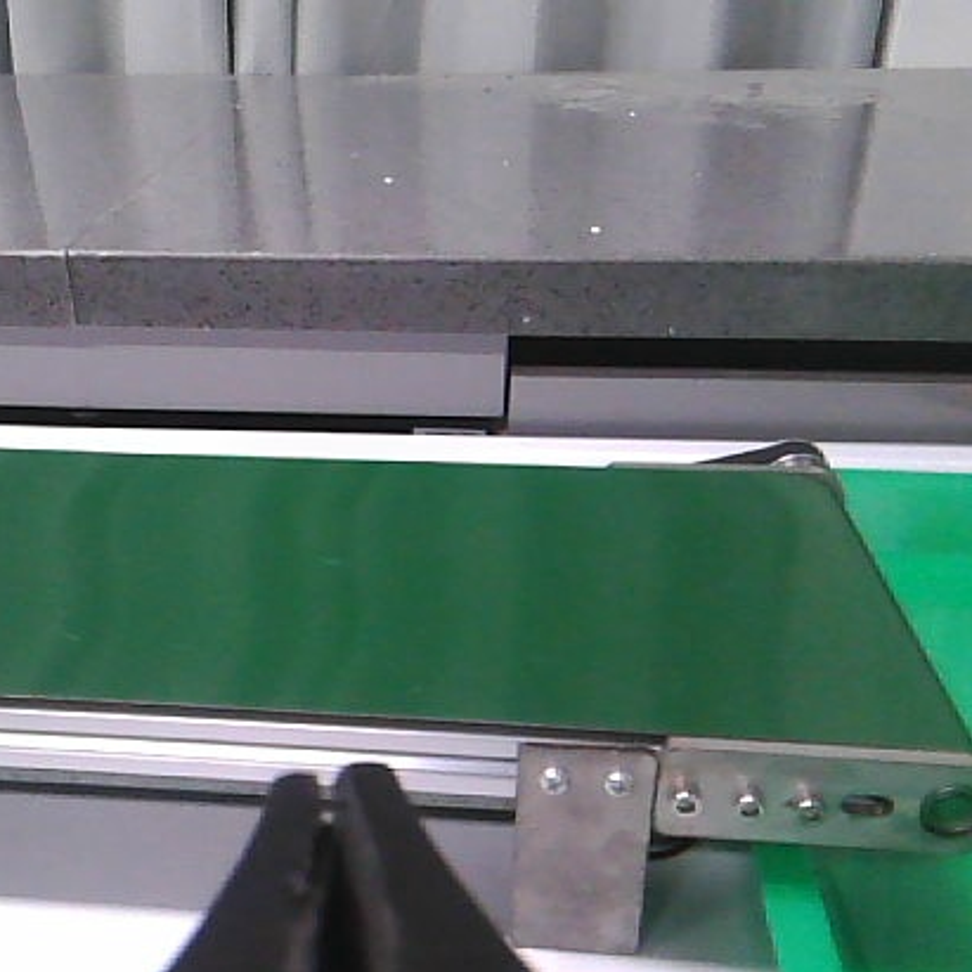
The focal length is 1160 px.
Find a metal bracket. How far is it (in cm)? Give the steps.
Location: (590, 838)
Endpoints: (516, 843), (646, 853)
Size in the image = √((646 - 516)² + (853 - 843)²) = 130 px
Real size ≈ 3.2 cm
Distance = focal length · real size / size in the image = 1160 · 3.2 / 130 = 28.6 cm
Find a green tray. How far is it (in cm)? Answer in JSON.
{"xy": [970, 949], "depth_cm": 30.8}
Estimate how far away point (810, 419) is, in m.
0.592
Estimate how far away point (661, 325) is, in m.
0.558
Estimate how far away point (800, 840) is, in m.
0.284
